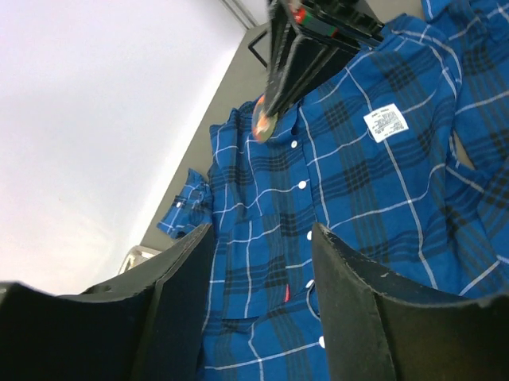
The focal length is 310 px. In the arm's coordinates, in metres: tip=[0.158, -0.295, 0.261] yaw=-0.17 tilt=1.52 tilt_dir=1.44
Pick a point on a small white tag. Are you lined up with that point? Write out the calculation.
Small white tag: pixel (386, 122)
Spot straight below the gripper: (411, 324)
Gap right in the picture ≈ 0.038 m, ignoring height (the point only appears left of the landing spot because of the viewpoint)
Gap up in the picture ≈ 0.247 m
Picture right, in the arm's axes = (cos(yaw), sin(yaw)) = (cos(-0.17), sin(-0.17)) = (0.986, -0.169)
Picture up, in the arm's axes = (-sin(yaw), cos(yaw)) = (0.169, 0.986)
Move = gap right * picture right + gap up * picture up = 0.038 * (0.986, -0.169) + 0.247 * (0.169, 0.986) = (0.079, 0.237) m
New position = tip + move = (0.158, -0.295) + (0.079, 0.237) = (0.237, -0.058) m
Length of the move = sqrt(0.079^2 + 0.237^2) = 0.250 m
Lined up (within 0.02 m)? 0.250 >= 0.02, so no
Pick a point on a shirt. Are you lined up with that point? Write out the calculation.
Shirt: pixel (398, 198)
Spot straight below the gripper: (411, 324)
Gap right in the picture ≈ 0.024 m, ignoring height (the point only appears left of the landing spot because of the viewpoint)
Gap up in the picture ≈ 0.135 m
Picture right, in the arm's axes = (cos(yaw), sin(yaw)) = (cos(-0.17), sin(-0.17)) = (0.986, -0.169)
Picture up, in the arm's axes = (-sin(yaw), cos(yaw)) = (0.169, 0.986)
Move = gap right * picture right + gap up * picture up = 0.024 * (0.986, -0.169) + 0.135 * (0.169, 0.986) = (0.046, 0.129) m
New position = tip + move = (0.158, -0.295) + (0.046, 0.129) = (0.204, -0.166) m
Length of the move = sqrt(0.046^2 + 0.129^2) = 0.137 m
Lined up (within 0.02 m)? 0.137 >= 0.02, so no
